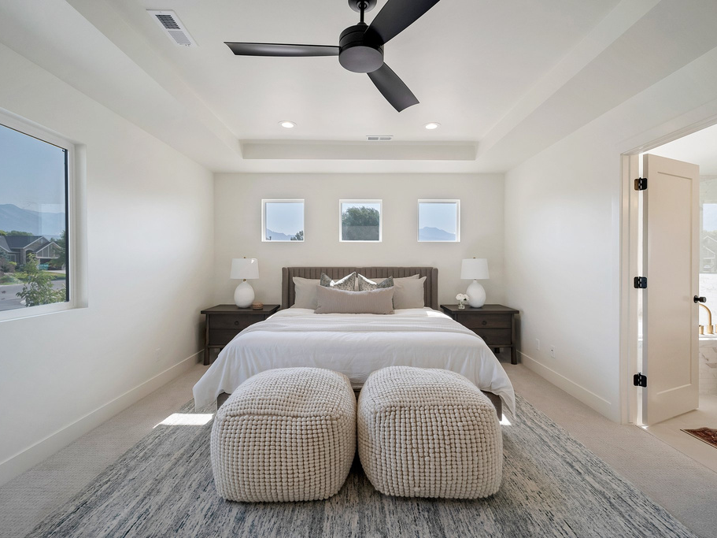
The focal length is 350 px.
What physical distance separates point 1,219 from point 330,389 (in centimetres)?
216

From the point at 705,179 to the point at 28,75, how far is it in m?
6.40

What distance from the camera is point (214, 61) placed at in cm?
240

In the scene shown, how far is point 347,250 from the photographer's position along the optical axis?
15.7 feet

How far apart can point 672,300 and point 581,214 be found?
947 mm

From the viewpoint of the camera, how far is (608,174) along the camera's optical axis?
272 cm

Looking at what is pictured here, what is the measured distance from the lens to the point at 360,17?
1876 mm

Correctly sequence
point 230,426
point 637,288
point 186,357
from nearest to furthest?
1. point 230,426
2. point 637,288
3. point 186,357

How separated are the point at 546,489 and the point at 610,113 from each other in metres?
2.68

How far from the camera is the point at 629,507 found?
168 centimetres

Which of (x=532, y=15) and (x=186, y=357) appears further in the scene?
(x=186, y=357)

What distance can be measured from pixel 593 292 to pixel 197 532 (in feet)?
10.4

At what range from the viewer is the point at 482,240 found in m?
4.76

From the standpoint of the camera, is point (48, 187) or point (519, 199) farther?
point (519, 199)

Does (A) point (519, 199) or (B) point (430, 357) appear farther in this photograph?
(A) point (519, 199)

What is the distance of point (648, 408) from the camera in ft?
8.44

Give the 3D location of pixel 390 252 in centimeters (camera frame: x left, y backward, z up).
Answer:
(-45, -478, 23)

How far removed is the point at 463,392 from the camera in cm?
182

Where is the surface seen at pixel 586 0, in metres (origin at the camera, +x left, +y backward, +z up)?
(-1.17, -1.78, 1.38)

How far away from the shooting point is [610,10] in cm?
183

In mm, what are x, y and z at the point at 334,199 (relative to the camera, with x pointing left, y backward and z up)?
(322, -4747, 934)

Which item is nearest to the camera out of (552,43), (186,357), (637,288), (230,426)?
(230,426)

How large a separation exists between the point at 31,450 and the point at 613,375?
3.96 m
